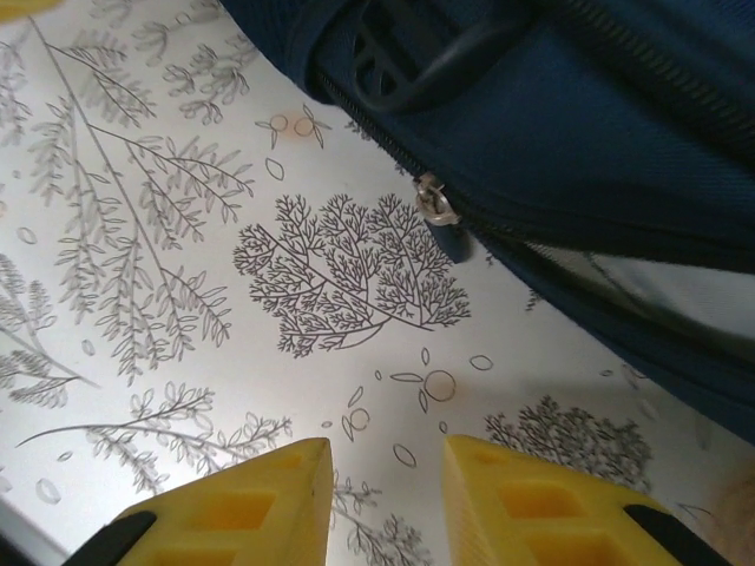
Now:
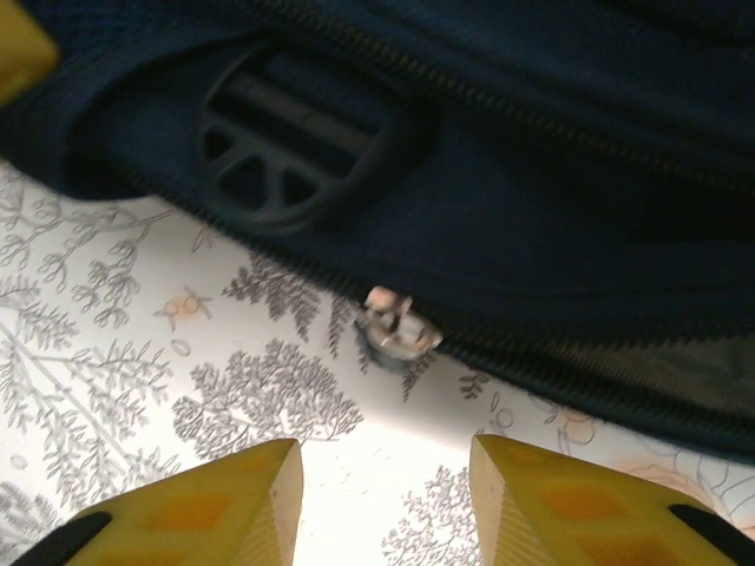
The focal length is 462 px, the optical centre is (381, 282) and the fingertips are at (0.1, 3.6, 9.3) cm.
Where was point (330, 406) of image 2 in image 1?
[436, 288]
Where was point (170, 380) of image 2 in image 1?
[247, 201]
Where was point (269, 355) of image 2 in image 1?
[380, 210]
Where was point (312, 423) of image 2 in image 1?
[405, 302]
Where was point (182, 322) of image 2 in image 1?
[286, 142]
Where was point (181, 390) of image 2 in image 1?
[256, 217]
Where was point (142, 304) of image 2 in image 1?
[245, 108]
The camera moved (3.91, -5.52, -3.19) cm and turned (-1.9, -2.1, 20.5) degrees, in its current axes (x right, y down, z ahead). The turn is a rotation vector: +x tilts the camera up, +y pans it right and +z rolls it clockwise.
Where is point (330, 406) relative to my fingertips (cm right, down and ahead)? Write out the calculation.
Match in image 1: (436, 288)
Lens distortion: small
With the camera's turn undone = (436, 288) rotated by (1.9, 2.1, -20.5) degrees = (449, 250)
Parallax in y = 250 - 406 = -156 px
Pixels from centre = 250 - 282 = -32 px
Depth = (focal length * move down - pixels from centre * move ahead) / parallax = (462 * (-5.52) - (-32) * (-3.19)) / (-156) = (-2550.24 - 102.08) / (-156) = -2652.32 / (-156) = 17.0 cm
Right of the camera = (x - centre x) * depth / focal length = (330 - 381) * 17.0 / 462 = -1.9 cm
Down from the camera = (y - centre y) * depth / focal length = (406 - 282) * 17.0 / 462 = 4.6 cm
From the fingertips = (right, down, depth) - fingertips = (-1.9, 4.6, 17.0) - (0.1, 3.6, 9.3) = (-2.0, 1.0, 7.7) cm
Between the fingers? no
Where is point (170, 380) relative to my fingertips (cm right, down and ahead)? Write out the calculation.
Match in image 1: (247, 201)
Lens distortion: small
With the camera's turn undone = (247, 201) rotated by (1.9, 2.1, -20.5) degrees = (242, 235)
Parallax in y = 235 - 380 = -145 px
Pixels from centre = 235 - 282 = -47 px
Depth = (focal length * move down - pixels from centre * move ahead) / parallax = (462 * (-5.52) - (-47) * (-3.19)) / (-145) = (-2550.24 - 149.93) / (-145) = -2700.17 / (-145) = 18.6 cm
Right of the camera = (x - centre x) * depth / focal length = (170 - 381) * 18.6 / 462 = -8.5 cm
Down from the camera = (y - centre y) * depth / focal length = (380 - 282) * 18.6 / 462 = 3.9 cm
From the fingertips = (right, down, depth) - fingertips = (-8.5, 3.9, 18.6) - (0.1, 3.6, 9.3) = (-8.6, 0.3, 9.3) cm
Between the fingers? no
